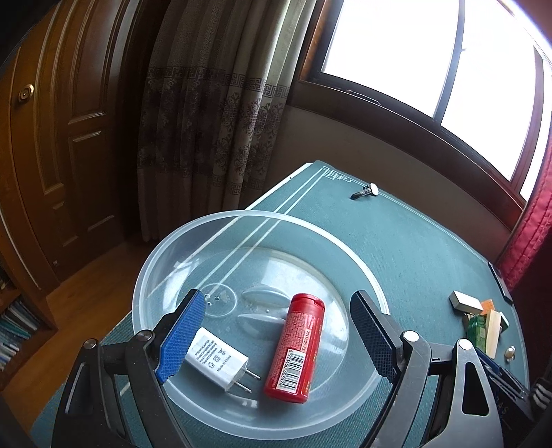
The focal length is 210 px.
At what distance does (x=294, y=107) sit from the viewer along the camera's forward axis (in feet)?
2.316

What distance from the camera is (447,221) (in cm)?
61.1

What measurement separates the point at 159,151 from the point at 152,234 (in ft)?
1.623

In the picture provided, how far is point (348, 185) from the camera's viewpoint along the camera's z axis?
0.497 meters

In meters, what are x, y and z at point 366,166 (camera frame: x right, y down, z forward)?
(0.326, -0.240, 0.689)

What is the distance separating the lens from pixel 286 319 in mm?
163

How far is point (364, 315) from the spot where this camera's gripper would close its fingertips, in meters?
0.058

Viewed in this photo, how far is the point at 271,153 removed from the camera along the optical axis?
814mm

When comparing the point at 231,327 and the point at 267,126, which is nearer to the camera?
the point at 231,327

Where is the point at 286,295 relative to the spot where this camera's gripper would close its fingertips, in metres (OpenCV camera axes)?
(0.011, 0.028, 0.078)

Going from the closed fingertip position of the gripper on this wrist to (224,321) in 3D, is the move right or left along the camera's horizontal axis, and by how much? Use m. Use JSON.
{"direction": "left", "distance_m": 0.045}

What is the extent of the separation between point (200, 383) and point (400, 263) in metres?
0.315

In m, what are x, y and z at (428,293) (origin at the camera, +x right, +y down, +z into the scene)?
(0.236, 0.093, 0.256)

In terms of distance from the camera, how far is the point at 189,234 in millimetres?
204

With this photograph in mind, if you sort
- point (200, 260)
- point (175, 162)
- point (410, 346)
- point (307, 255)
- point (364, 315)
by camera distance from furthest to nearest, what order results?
point (175, 162), point (307, 255), point (200, 260), point (364, 315), point (410, 346)

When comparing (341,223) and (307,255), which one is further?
(341,223)

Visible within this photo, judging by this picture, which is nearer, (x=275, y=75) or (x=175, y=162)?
(x=275, y=75)

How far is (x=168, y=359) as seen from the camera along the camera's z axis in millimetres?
63

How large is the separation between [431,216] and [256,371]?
0.797 meters

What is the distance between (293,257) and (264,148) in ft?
2.133

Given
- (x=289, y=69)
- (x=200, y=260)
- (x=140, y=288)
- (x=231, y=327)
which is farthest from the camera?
(x=289, y=69)

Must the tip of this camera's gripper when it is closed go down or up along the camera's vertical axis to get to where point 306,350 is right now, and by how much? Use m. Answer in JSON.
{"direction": "down", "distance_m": 0.051}

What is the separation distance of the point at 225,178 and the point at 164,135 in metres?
0.316

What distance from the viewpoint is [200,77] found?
568 mm

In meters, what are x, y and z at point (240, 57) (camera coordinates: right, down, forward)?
(-0.120, -0.602, 0.535)

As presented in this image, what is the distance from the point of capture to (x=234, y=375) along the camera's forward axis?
118mm

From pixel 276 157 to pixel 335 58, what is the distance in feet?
1.686
